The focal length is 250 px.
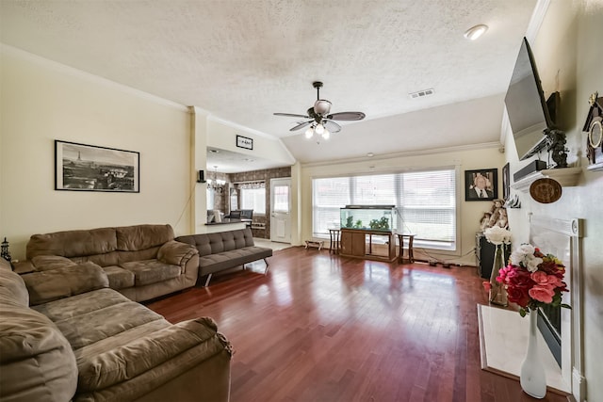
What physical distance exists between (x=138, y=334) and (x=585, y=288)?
2657mm

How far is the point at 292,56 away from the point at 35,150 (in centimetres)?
316

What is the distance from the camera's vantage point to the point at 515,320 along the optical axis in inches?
102

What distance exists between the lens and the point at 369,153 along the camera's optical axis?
588 centimetres

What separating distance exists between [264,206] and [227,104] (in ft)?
14.9

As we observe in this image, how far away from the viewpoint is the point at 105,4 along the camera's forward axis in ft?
6.70

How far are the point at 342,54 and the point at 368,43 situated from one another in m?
0.29

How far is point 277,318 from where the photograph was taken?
8.74ft

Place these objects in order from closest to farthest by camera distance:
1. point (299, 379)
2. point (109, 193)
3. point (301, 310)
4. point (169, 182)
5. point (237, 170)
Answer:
point (299, 379), point (301, 310), point (109, 193), point (169, 182), point (237, 170)

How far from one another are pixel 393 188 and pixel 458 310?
326cm

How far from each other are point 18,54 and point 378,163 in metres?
5.93

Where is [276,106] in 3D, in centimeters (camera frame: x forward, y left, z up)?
(415, 42, 158)

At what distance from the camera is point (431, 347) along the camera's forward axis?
83.9 inches

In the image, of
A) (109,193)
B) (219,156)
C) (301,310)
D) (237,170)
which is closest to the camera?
(301,310)

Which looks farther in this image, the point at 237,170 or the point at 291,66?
the point at 237,170

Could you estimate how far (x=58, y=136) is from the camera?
3.04m

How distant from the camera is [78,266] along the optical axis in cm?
242

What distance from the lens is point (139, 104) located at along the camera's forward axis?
3738 mm

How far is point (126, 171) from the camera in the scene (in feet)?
11.9

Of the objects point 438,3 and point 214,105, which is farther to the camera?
point 214,105

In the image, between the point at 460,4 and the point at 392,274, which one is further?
the point at 392,274

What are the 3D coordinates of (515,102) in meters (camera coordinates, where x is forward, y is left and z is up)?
(1.99, -1.72, 0.80)

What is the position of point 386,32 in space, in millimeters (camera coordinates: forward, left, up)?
(2338, -807, 1597)
